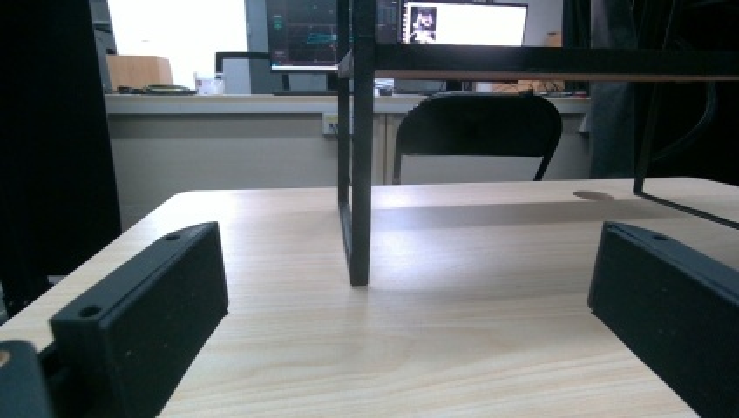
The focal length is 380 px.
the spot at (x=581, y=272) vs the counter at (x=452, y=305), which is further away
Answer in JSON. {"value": "spot at (x=581, y=272)"}
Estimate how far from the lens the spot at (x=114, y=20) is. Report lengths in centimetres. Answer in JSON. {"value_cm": 343.6}
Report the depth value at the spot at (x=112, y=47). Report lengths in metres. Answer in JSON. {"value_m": 3.537}
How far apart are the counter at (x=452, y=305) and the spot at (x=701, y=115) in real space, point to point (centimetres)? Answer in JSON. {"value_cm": 152.5}
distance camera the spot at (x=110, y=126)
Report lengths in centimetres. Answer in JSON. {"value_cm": 134.0}
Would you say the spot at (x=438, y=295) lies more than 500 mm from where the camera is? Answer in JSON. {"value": false}
